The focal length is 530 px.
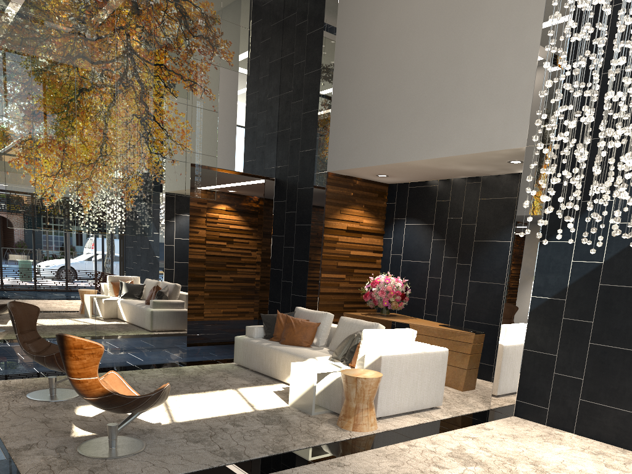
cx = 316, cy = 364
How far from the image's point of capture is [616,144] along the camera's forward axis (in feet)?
11.6

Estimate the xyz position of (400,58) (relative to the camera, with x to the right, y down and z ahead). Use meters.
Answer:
(1.05, -3.83, 6.66)

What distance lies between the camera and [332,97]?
25.2 ft

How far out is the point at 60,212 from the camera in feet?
20.3

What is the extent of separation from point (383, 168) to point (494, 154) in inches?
70.2

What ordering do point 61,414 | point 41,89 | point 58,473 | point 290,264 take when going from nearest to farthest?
1. point 58,473
2. point 61,414
3. point 41,89
4. point 290,264

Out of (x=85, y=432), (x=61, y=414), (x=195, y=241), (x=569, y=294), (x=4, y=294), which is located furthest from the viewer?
(x=195, y=241)

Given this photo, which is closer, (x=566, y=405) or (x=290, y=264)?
(x=566, y=405)

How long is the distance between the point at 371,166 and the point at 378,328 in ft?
8.22

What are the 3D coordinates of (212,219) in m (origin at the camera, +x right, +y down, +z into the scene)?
(-2.23, -3.14, 11.49)

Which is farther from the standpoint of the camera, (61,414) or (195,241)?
(195,241)

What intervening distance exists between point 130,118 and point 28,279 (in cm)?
244

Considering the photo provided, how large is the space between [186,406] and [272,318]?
2.21 meters

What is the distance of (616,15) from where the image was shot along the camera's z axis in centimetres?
471

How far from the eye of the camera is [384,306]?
313 inches

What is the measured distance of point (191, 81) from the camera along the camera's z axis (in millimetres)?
6833

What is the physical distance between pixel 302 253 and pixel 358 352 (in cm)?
344

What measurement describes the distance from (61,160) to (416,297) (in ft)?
17.1

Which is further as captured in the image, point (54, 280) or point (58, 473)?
point (54, 280)

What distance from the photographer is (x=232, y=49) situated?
709 cm

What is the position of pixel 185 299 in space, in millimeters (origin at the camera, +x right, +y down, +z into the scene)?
(-2049, -1033, 8355)

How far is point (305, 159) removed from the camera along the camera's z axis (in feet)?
27.1

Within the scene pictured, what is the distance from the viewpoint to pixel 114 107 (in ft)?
20.8
